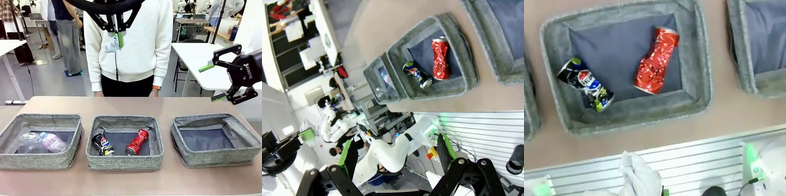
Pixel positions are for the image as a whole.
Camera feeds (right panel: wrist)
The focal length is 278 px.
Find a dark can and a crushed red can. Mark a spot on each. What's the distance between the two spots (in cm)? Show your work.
Dark can: at (585, 83), depth ≈ 50.5 cm
Crushed red can: at (656, 59), depth ≈ 49.7 cm
Difference across the image ≈ 13.9 cm
Depth difference = 50.5 - 49.7 = 0.8 cm
Straight-line distance = √(difference across the image² + depth difference²) = √(13.9² + 0.8²) = 13.9 cm
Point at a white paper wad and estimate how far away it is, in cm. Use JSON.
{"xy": [637, 180], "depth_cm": 13.1}
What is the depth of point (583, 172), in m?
0.79
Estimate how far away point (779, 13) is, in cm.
50.7
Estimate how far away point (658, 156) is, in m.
0.78
